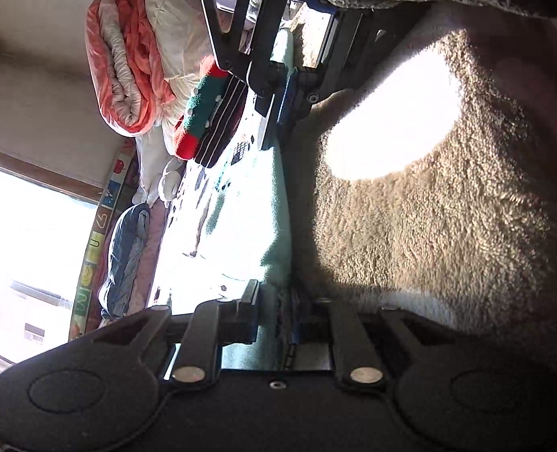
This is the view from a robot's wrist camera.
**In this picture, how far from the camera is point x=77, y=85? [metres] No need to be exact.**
1.52 metres

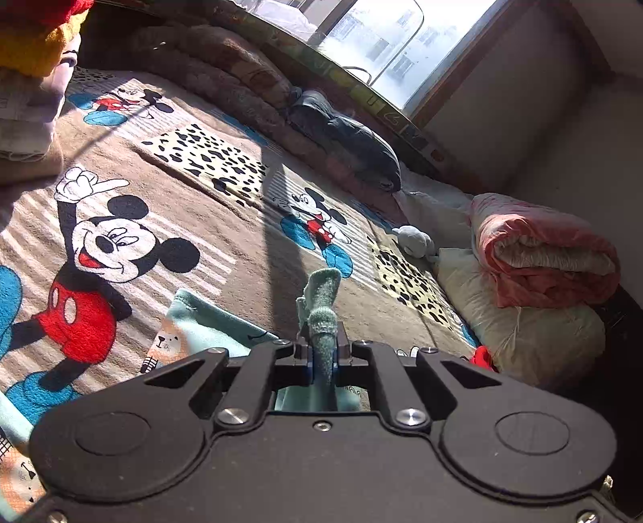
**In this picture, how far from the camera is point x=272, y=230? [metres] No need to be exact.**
0.54 metres

